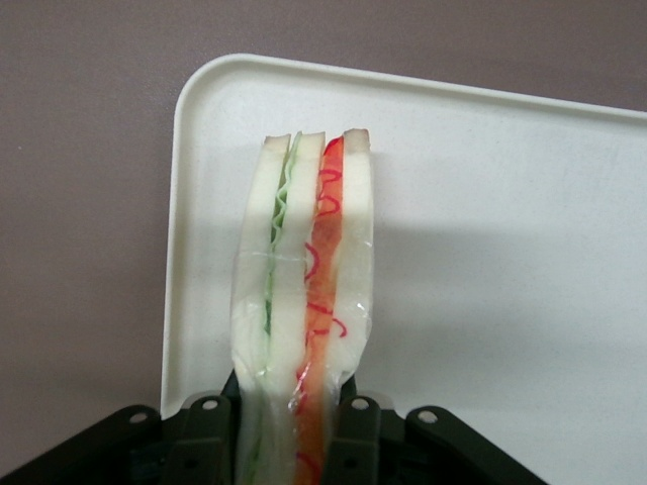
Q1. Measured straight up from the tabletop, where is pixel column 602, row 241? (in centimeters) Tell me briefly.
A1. Measured up from the tabletop, pixel column 602, row 241 is at 0.0 centimetres.

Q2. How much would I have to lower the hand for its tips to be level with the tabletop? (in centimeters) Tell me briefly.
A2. The tool tip's height over the tabletop is 6.1 centimetres.

